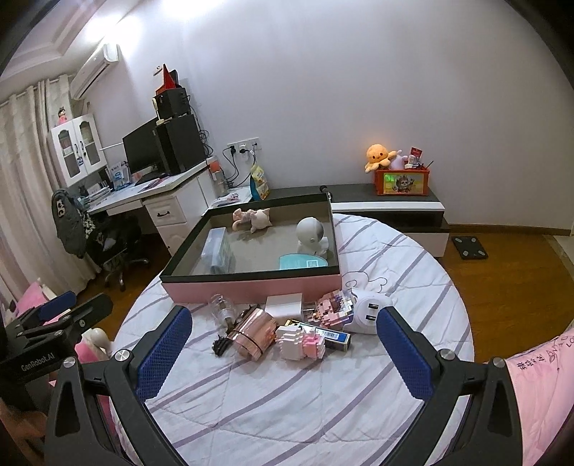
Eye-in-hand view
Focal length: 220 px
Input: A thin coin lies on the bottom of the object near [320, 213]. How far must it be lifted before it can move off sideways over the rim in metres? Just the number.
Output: 0.051
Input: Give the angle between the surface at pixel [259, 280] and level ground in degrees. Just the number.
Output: 81
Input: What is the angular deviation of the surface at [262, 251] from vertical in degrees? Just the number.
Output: 89
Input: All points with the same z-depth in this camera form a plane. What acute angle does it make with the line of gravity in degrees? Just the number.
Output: 32
